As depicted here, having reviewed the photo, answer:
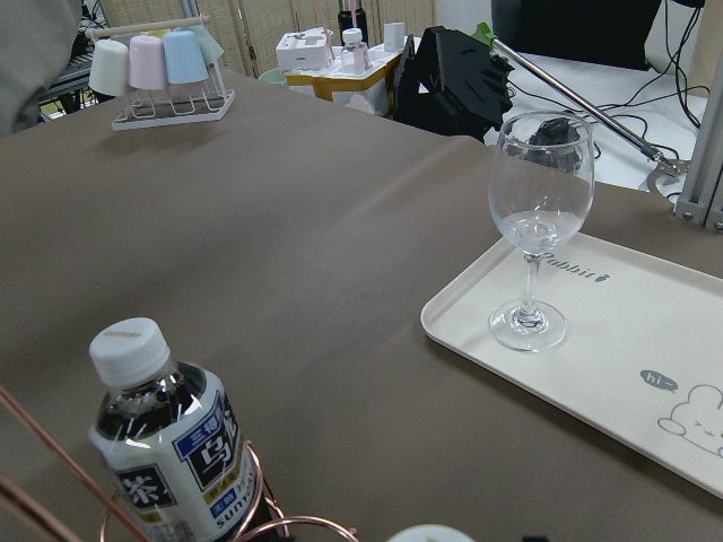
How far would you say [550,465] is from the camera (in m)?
0.385

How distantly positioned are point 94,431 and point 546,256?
0.469 m

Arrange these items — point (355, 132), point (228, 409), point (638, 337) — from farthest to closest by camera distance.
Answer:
point (355, 132), point (638, 337), point (228, 409)

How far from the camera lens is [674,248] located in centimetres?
55.2

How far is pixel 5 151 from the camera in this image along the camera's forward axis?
104.3 cm

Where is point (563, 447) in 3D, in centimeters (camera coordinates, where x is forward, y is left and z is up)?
(39.5, -15.1, -13.5)

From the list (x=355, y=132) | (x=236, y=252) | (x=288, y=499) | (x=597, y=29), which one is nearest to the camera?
(x=288, y=499)

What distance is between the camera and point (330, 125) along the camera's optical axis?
937mm

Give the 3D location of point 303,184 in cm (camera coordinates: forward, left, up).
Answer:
(77.6, 8.9, 12.6)

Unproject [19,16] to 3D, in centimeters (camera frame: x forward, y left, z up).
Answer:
(150.4, 99.5, 73.5)

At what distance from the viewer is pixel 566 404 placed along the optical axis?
41.0cm

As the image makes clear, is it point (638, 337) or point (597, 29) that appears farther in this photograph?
point (597, 29)

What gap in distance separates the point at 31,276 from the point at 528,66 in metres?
1.036

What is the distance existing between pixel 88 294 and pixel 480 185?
1.692ft

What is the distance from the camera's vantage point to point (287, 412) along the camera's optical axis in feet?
1.487

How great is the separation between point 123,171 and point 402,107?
499 mm

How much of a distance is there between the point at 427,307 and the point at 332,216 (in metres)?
0.233

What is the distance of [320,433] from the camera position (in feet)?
1.417

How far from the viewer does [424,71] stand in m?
0.988

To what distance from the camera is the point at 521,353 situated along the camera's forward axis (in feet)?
1.536

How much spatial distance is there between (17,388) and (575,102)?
1025 mm

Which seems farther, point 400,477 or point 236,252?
point 236,252

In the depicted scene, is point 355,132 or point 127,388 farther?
point 355,132
